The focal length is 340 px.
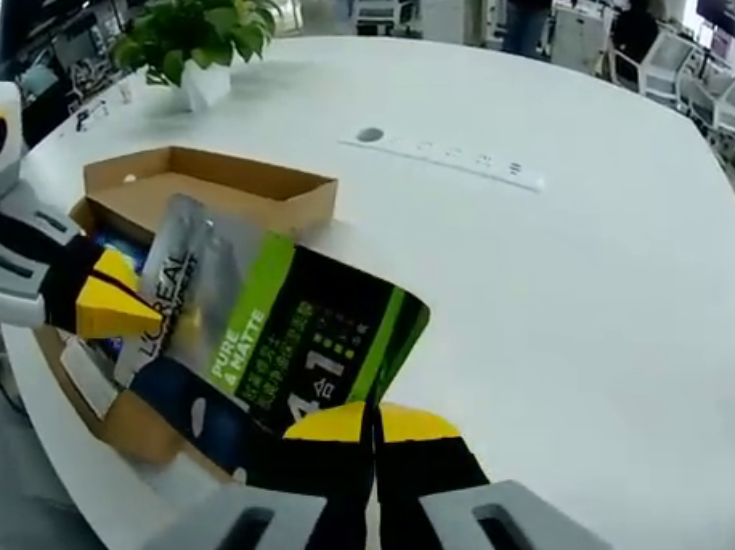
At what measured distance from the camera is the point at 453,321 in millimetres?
278

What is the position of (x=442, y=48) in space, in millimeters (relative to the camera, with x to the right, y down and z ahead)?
(199, -603, 742)

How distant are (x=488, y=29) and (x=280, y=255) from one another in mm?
3468

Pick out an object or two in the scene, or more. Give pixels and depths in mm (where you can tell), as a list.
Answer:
- pouch (267, 334): 144 mm
- cable port (371, 133)
- box (219, 185): 395 mm
- potted plant (198, 34): 474 mm
- large white table (548, 294): 282 mm

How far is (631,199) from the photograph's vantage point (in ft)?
1.140

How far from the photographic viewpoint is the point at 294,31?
3.743 meters

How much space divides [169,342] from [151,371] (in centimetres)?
2.0

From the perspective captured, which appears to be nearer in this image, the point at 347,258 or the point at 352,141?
the point at 347,258

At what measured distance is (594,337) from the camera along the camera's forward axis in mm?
249

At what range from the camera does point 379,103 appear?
1.756ft

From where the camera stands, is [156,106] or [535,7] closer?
[156,106]

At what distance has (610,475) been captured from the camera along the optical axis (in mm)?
176

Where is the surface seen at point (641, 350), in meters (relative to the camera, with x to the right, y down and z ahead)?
(0.252, 0.075, 0.232)

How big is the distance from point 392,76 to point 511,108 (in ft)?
0.863

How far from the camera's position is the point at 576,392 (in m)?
0.224

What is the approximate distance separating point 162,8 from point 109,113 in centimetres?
68.3

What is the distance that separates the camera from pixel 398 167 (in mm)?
412

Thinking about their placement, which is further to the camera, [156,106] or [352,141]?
[156,106]
